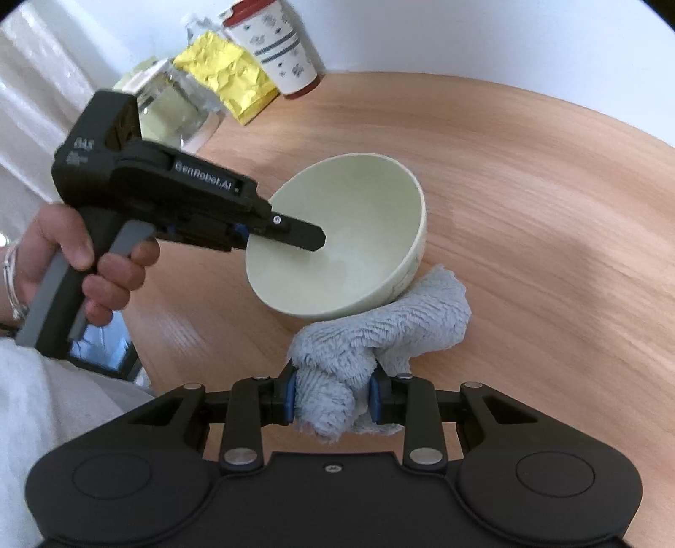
Question: Where in the image can you see the bunched grey-blue fluffy cloth? Don't guess: give absent if it isn't shown.
Answer: (379,329)

Question: how far away is pixel (419,72) from the patterned paper cup located at (274,47)
Don't guess: give absent if it isn't shown.
Answer: 19.8 cm.

Question: Which has the larger depth value, pixel (543,216) or pixel (317,389)?
Answer: Pixel (543,216).

Question: What's the length of the vector from pixel (517,334) to pixel (318,181)?
Answer: 16.3 cm.

Question: At which pixel can you see a crumpled yellow bag, and how far away, in cm? Don't guess: give absent if it isn't shown.
Answer: (228,76), 38.8 cm

